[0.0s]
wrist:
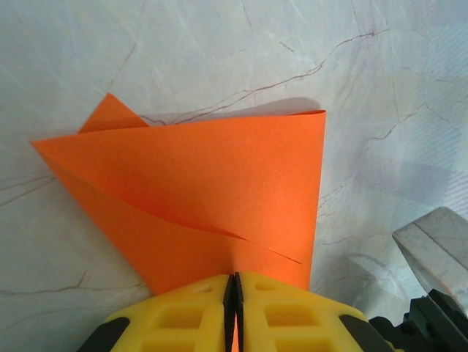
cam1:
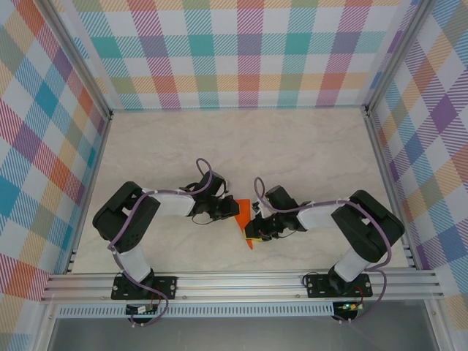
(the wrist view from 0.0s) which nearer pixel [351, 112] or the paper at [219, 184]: The paper at [219, 184].
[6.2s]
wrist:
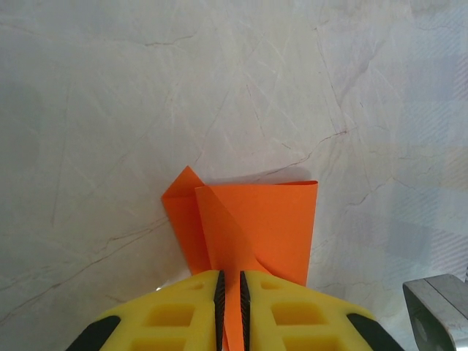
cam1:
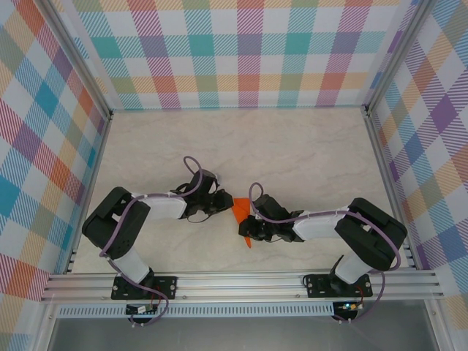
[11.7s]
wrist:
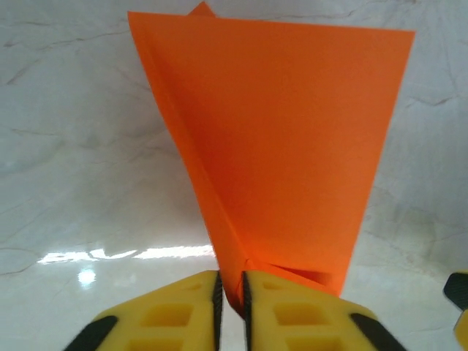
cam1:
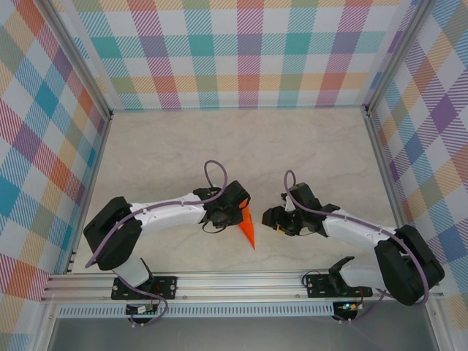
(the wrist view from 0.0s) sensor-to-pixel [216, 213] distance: 0.08 meters.
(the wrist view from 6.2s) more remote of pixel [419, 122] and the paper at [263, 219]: Pixel [419, 122].
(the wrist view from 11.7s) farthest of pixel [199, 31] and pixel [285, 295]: Pixel [199, 31].
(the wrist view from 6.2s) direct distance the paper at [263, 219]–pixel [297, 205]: 0.02 meters.
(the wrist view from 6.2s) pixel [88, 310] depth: 0.08 meters.
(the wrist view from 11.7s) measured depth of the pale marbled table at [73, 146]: 0.11 meters.
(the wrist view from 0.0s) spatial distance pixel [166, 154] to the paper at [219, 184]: 0.02 meters.
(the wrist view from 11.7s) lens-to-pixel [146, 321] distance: 0.06 meters.
